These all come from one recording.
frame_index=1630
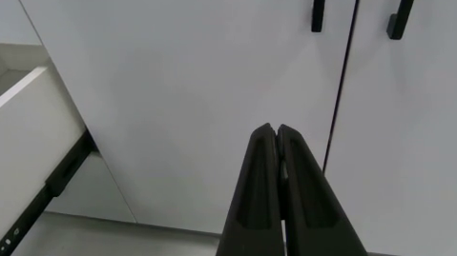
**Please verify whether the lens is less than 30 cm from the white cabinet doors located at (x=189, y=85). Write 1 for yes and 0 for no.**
0

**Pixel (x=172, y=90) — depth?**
Approximately 43.4 cm

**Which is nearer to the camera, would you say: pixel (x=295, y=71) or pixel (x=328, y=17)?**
Pixel (x=328, y=17)

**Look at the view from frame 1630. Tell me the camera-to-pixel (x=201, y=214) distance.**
Approximately 62.7 cm

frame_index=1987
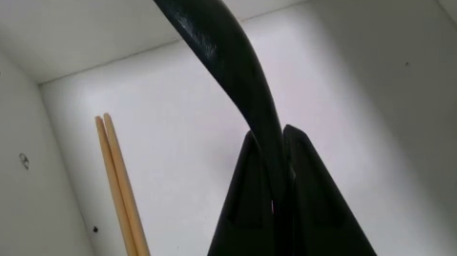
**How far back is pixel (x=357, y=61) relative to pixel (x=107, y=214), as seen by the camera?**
Approximately 4.4 cm

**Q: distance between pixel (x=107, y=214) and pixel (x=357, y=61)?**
Approximately 25.0 cm

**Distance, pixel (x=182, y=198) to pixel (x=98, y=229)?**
Approximately 6.5 cm

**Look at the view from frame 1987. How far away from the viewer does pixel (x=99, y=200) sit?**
Approximately 24.2 cm

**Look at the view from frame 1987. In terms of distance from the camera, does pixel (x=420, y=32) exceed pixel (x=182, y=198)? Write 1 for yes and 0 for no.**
1

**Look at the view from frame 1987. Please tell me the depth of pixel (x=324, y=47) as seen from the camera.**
Approximately 28.8 cm

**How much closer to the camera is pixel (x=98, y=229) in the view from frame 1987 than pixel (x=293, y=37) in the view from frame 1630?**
10.8 cm

